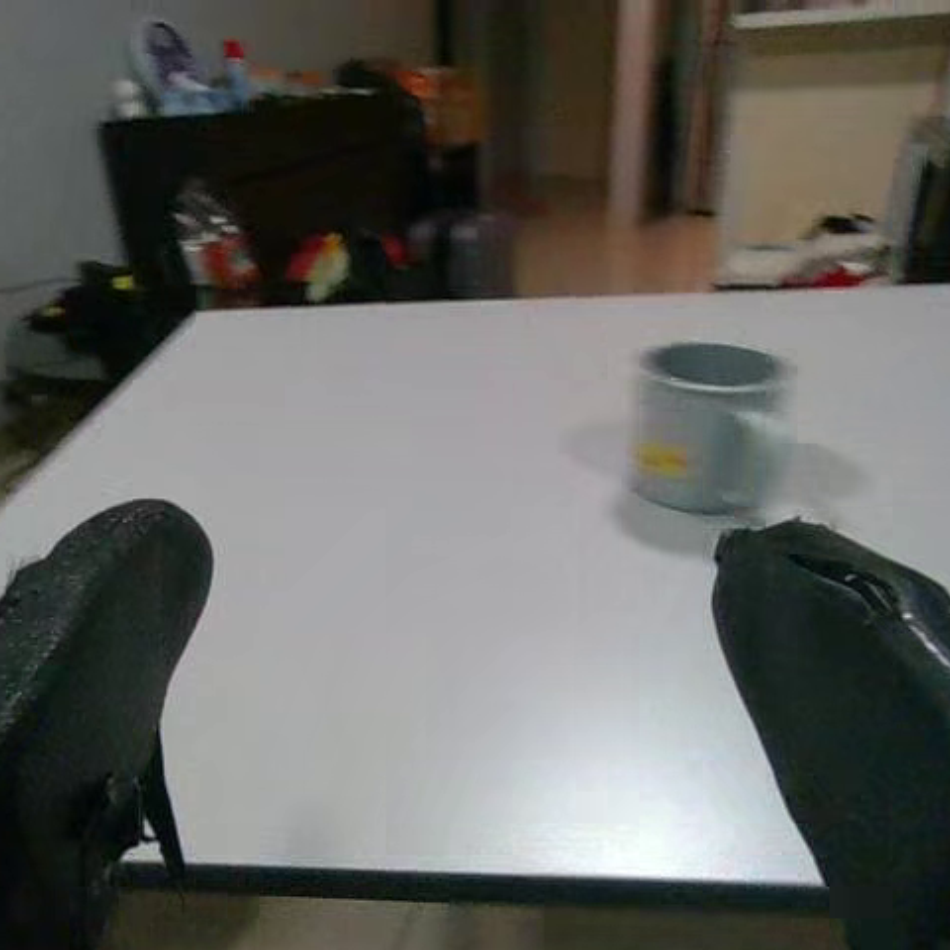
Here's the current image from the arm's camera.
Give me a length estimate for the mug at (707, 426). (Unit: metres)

approx. 0.094 m

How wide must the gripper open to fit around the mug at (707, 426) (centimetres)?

approx. 6.5 cm

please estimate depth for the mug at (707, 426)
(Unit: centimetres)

approx. 39.4 cm

